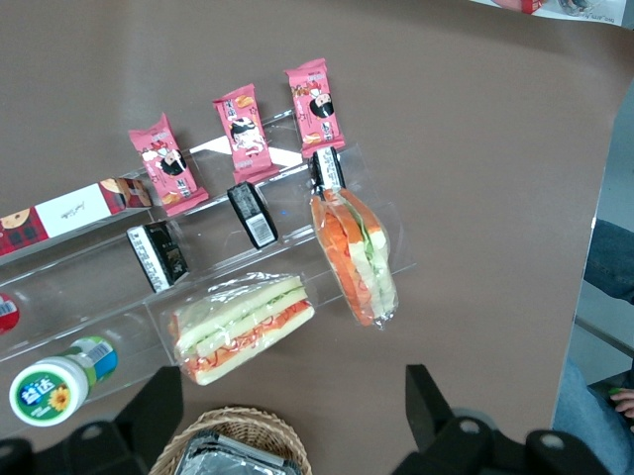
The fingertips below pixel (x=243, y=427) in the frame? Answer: No.
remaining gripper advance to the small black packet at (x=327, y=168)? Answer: 27.3 centimeters in the pointing direction.
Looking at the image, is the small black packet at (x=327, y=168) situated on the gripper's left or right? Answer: From what I can see, right.
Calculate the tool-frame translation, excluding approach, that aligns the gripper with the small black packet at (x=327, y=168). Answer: It's 1.5 centimeters right and 9.4 centimeters up in the gripper's frame.
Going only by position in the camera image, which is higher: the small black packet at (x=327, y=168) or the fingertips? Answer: In the camera image, the small black packet at (x=327, y=168) appears higher than the fingertips.
